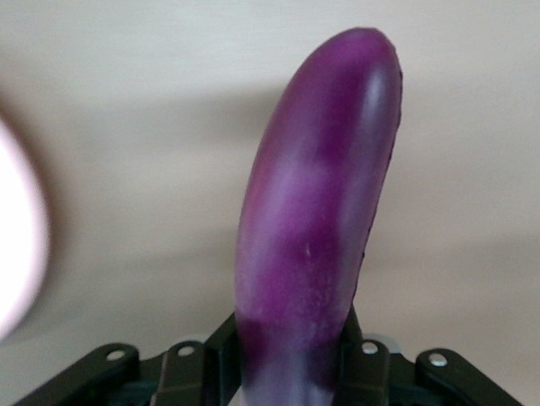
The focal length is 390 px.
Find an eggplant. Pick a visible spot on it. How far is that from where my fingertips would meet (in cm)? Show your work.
Where the fingertips would meet: pixel (295, 316), depth: about 16.4 cm
Eggplant: pixel (322, 159), depth: about 9.1 cm
Ahead = object depth - fingertip depth = 9.1 - 16.4 = -7.3 cm
Right of the fingertips: about 1.1 cm
Down from the fingertips: about -6.5 cm
Total distance = sqrt(ahead^2 + right^2 + down^2) = sqrt((-7.3)^2 + 1.1^2 + (-6.5)^2) = 9.8 cm
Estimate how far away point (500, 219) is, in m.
0.26
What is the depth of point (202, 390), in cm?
9.0
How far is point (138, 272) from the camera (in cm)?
24.4
